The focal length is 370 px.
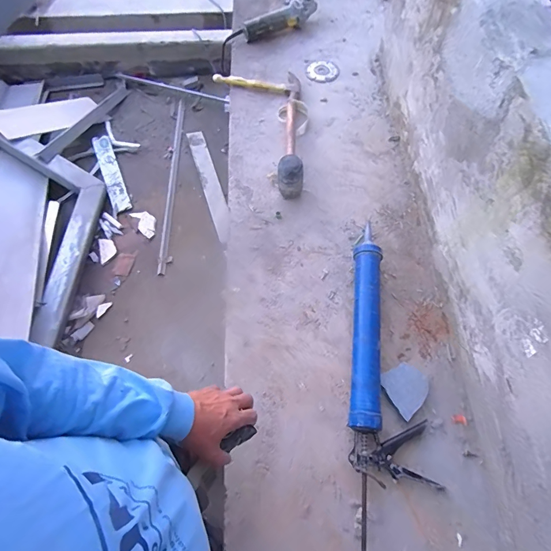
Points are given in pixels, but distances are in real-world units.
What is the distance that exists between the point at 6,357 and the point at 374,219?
2.548 ft

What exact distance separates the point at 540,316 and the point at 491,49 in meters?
0.42

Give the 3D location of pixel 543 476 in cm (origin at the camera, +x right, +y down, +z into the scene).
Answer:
(38.0, 28.5, 51.8)

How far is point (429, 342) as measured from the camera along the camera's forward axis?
0.76m

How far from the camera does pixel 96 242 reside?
1754mm

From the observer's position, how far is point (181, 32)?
86.70 inches

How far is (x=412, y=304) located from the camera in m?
0.80

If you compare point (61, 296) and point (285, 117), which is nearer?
point (285, 117)

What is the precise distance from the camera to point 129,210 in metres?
1.89

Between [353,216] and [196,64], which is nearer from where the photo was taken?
[353,216]

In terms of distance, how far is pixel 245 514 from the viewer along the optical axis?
0.63 meters

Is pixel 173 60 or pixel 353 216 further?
pixel 173 60

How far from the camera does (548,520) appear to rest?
0.51 m

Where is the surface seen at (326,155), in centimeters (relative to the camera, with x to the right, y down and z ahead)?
(14.0, -32.9, 100.2)

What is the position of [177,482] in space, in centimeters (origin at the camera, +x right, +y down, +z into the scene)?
(-10.3, 21.6, 38.3)

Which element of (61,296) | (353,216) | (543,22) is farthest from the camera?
(61,296)

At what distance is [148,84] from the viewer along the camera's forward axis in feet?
7.50

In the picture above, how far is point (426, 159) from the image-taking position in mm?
847

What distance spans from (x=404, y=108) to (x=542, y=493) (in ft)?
2.88

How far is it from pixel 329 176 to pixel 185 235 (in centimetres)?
103.7

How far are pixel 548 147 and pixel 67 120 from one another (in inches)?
92.51

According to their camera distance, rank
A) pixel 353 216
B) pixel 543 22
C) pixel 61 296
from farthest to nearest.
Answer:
pixel 61 296
pixel 353 216
pixel 543 22

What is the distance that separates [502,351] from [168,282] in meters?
1.41
